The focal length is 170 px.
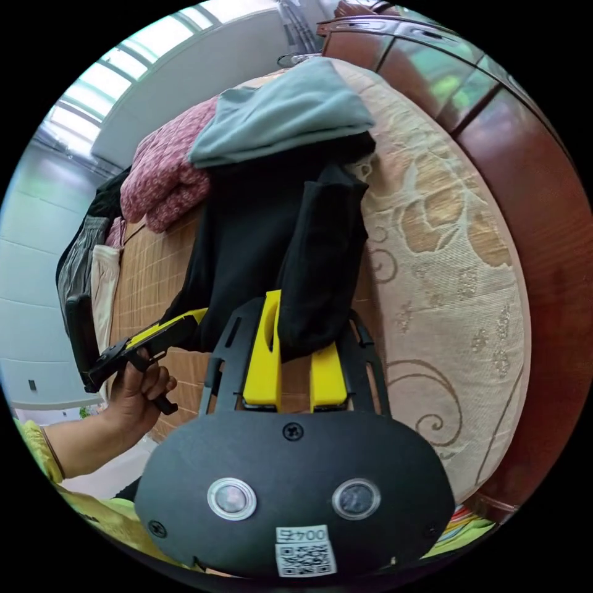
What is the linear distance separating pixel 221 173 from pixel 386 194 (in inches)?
10.06

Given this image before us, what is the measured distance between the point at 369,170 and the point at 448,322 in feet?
0.72

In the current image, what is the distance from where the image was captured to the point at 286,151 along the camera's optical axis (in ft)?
0.64

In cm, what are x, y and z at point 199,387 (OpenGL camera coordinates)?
(-17.3, -15.7, -25.8)

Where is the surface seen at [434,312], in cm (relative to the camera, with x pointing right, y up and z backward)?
(14.1, -1.3, -14.2)

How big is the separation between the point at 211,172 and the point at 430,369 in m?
0.41

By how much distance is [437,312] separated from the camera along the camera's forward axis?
139mm

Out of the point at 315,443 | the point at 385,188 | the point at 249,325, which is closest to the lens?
the point at 315,443

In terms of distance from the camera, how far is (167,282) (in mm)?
314

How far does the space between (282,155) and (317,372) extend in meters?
0.28

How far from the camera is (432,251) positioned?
142 mm

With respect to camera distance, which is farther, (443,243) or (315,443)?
(443,243)

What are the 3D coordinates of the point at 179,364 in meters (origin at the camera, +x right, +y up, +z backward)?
(-0.228, -0.125, -0.277)

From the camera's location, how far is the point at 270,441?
0.134 feet

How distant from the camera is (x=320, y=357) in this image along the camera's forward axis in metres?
0.07

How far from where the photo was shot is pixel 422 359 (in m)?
0.15

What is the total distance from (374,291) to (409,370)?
9.9 centimetres

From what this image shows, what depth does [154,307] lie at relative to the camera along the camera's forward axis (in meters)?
0.32

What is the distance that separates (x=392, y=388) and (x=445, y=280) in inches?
5.07

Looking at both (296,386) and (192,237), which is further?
(192,237)

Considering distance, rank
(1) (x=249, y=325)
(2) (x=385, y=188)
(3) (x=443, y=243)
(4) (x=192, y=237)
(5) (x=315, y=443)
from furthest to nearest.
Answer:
(4) (x=192, y=237) > (2) (x=385, y=188) > (3) (x=443, y=243) > (1) (x=249, y=325) > (5) (x=315, y=443)

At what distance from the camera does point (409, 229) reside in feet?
0.53

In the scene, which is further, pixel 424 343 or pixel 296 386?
pixel 296 386
